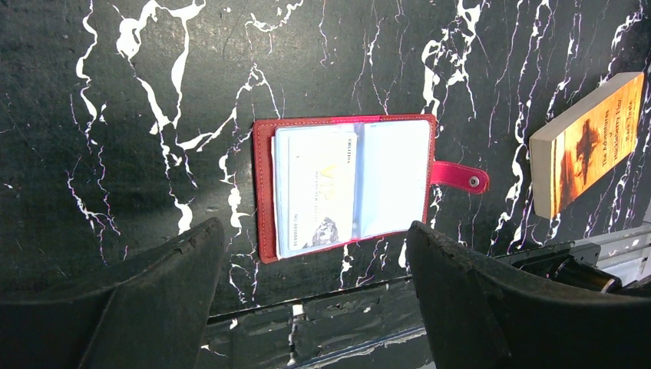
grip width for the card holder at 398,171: 9.8 cm.
